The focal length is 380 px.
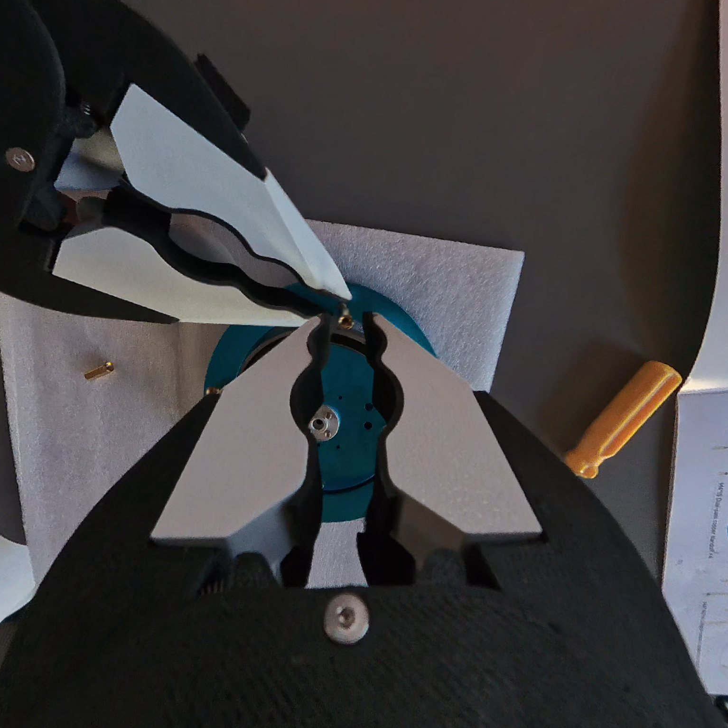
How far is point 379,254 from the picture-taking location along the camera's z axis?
190 millimetres

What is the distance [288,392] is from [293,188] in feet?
0.431

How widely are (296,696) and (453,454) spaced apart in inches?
1.89

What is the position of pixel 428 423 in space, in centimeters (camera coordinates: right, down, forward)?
(1.4, 1.3, 8.7)

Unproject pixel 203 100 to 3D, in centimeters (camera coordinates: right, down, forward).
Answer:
(-4.4, -7.3, 10.2)

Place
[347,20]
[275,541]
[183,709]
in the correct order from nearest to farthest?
[183,709] < [275,541] < [347,20]

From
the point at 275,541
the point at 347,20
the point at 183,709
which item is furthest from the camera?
the point at 347,20

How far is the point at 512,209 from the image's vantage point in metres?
0.182

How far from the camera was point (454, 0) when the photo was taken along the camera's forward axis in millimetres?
159

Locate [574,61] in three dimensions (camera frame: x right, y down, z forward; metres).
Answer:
(0.090, -0.130, 0.163)

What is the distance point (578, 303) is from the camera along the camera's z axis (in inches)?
7.61

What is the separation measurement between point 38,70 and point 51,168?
1.08 inches

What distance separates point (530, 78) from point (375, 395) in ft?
0.527

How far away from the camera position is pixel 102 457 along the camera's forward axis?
237mm

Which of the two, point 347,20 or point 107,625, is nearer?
point 107,625

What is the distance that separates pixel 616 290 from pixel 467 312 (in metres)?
0.072

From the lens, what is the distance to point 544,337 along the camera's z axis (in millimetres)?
200

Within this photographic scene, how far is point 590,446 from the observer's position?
20.4 cm

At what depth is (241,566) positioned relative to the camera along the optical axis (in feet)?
0.195

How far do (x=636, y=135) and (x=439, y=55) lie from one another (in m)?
0.094

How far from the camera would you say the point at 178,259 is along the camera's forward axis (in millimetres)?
132

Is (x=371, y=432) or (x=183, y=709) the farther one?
(x=371, y=432)

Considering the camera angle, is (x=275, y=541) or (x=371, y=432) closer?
(x=275, y=541)
